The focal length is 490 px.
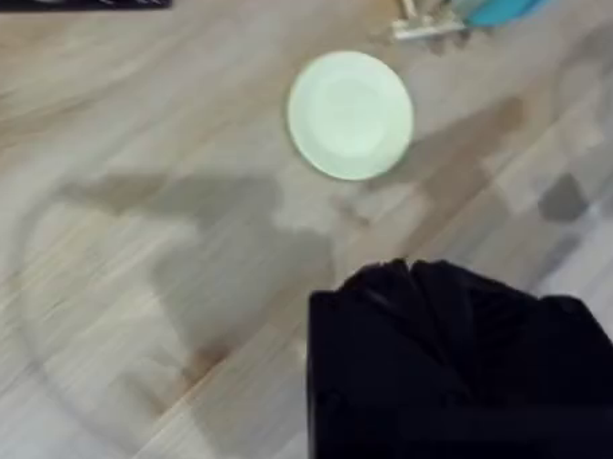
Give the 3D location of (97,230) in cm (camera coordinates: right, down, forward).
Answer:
(-16.5, 0.1, 38.3)

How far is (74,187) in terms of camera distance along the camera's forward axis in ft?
1.248

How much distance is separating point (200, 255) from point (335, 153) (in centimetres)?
14.6

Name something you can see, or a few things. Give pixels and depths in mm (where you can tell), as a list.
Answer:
- turquoise plate (503, 4)
- dish rack (425, 26): 447 mm
- cream plate (351, 113): 438 mm

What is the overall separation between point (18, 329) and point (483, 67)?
466 mm

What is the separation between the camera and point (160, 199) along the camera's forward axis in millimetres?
396

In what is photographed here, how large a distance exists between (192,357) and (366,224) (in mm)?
187

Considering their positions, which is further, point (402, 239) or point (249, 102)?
point (402, 239)

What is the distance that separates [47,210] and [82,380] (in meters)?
0.135

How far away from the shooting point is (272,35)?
1.401 ft

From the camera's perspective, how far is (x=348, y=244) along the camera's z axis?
1.425ft

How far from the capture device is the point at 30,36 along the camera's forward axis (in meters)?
0.379

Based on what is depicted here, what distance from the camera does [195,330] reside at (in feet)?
1.304

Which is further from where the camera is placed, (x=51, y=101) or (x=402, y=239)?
(x=402, y=239)

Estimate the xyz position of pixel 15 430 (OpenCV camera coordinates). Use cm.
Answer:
(-21.8, 15.1, 36.0)

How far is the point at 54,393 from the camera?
14.51 inches

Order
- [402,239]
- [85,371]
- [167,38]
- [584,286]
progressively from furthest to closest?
[584,286] → [402,239] → [167,38] → [85,371]

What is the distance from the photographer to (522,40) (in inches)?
19.29
